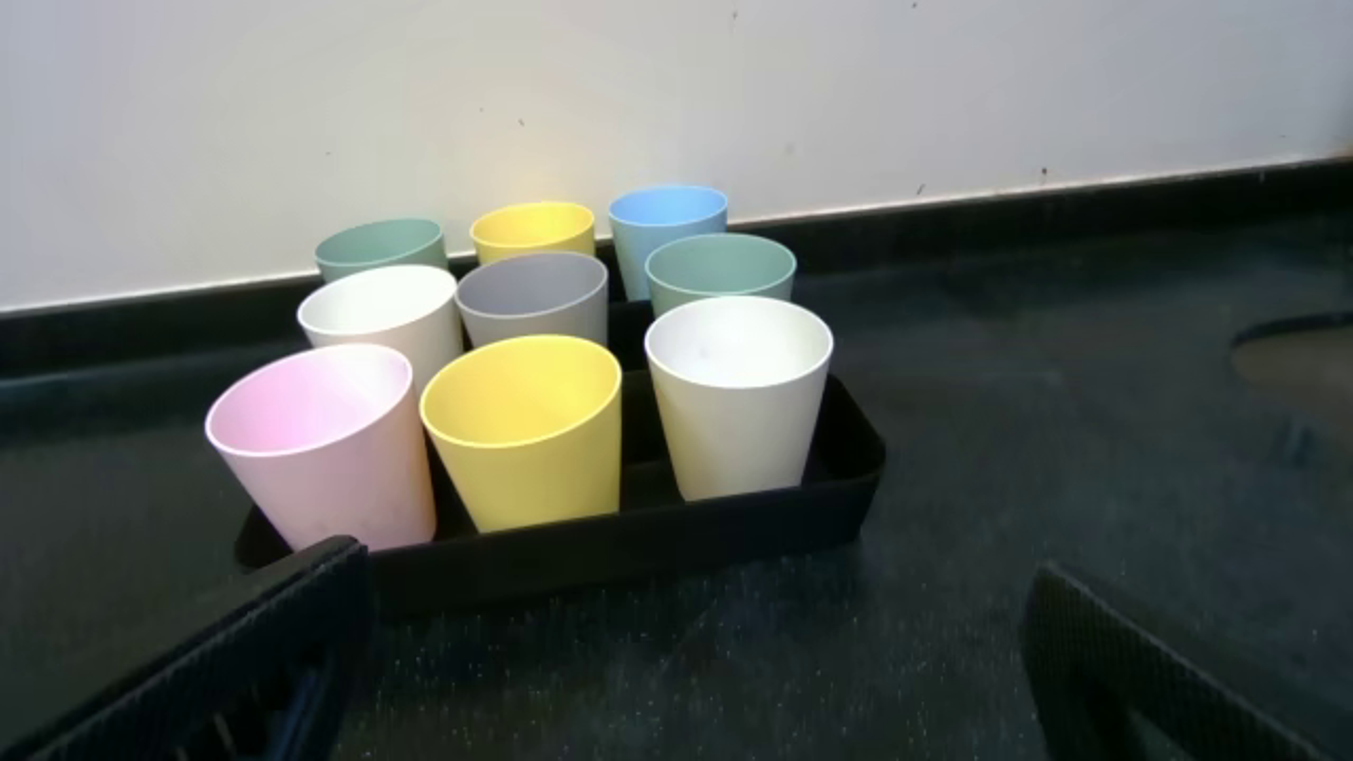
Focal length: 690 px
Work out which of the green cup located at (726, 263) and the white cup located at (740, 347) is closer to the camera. The white cup.
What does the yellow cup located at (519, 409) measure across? Around 6.3cm.
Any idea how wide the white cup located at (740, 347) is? Around 6.5cm.
